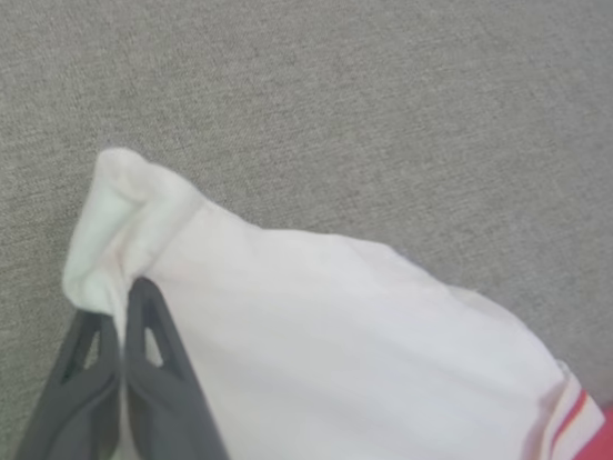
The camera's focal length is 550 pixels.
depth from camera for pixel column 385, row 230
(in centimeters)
19.5 cm.
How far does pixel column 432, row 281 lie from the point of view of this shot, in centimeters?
18.1 cm.
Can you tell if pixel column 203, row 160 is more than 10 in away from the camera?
Nope.
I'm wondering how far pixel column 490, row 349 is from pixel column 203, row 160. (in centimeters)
10.4 cm.
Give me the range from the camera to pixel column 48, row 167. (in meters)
0.158 m.
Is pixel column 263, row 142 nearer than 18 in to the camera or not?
Yep.
